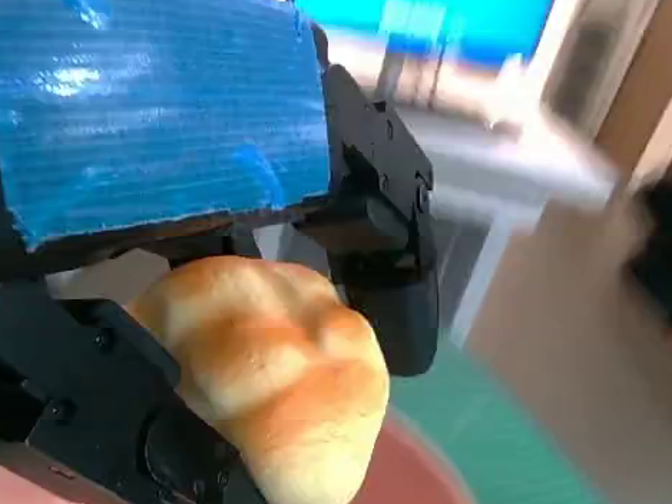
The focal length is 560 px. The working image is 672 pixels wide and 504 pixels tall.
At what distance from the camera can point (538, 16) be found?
1.23 metres

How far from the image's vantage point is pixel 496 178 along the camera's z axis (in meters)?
0.98

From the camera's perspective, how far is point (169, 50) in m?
0.07

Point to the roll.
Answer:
(275, 380)

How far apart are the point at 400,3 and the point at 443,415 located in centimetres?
99.2

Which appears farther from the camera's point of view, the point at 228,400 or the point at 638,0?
the point at 638,0

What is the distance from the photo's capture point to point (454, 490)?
0.25 metres

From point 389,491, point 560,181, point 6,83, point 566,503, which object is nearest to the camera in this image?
point 6,83

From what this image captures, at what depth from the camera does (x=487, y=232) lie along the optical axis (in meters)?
0.99

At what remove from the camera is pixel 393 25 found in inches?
47.69

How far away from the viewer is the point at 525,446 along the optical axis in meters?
0.43

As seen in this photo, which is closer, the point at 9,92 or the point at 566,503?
the point at 9,92

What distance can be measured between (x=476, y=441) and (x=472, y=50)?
3.423 feet

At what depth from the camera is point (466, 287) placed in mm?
1030

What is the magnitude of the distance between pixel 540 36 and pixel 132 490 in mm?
1360

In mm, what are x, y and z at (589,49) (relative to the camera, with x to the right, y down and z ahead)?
(1925, -1536, 4346)

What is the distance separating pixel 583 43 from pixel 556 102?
453mm

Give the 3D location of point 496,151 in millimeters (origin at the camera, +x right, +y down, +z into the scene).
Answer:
(281, -176, 996)
